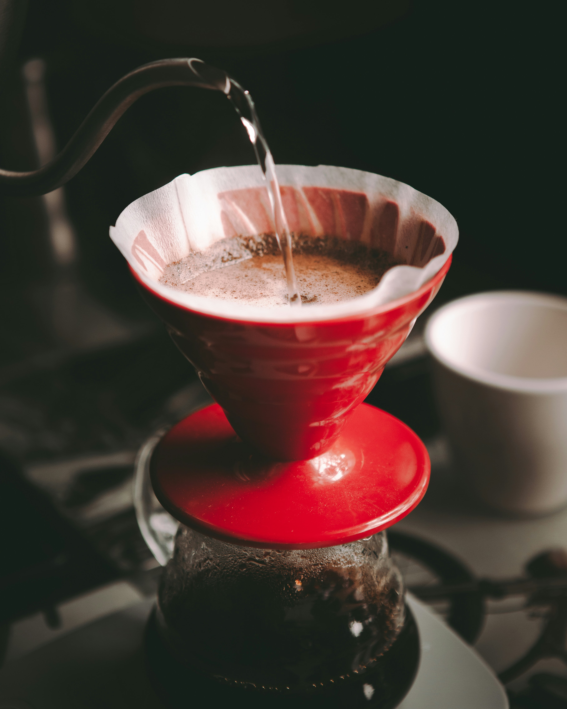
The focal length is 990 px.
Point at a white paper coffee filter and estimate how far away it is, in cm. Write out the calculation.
Location: (305, 213)
Edge pixels: (113, 227), (456, 230)
Size in pixels = sqrt((456 - 113)**2 + (230 - 227)**2) = 343 px
Real size ~ 12.3 cm
Depth = focal length * real size / size in pixels = 990 * 12.3 / 343 = 35.5 cm
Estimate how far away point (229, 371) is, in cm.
32.2
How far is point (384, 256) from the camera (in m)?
0.36
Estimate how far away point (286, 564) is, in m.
0.37
